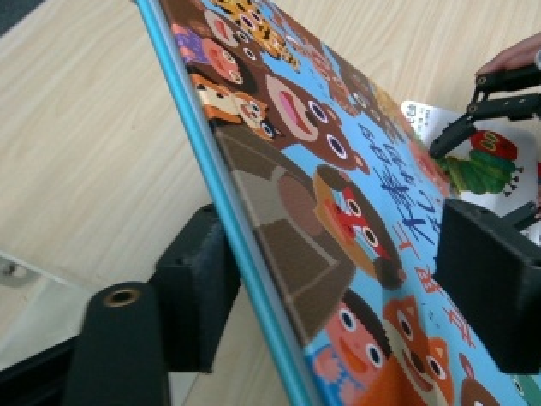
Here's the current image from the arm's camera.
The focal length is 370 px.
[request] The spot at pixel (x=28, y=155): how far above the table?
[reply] roughly 0.0 in
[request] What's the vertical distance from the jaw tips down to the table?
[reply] roughly 7.3 in
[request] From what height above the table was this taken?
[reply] roughly 11.5 in
